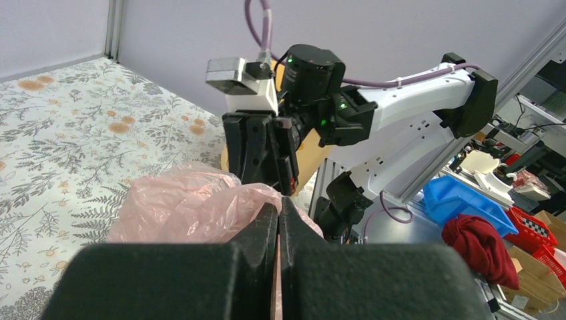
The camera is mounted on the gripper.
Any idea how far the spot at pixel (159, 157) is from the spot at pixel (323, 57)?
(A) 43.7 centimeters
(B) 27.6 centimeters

A

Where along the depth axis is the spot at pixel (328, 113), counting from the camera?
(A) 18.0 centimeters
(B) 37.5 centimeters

B

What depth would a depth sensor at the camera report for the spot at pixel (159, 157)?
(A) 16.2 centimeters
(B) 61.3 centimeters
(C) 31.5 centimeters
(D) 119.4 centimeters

B

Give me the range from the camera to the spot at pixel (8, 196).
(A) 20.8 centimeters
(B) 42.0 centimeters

B

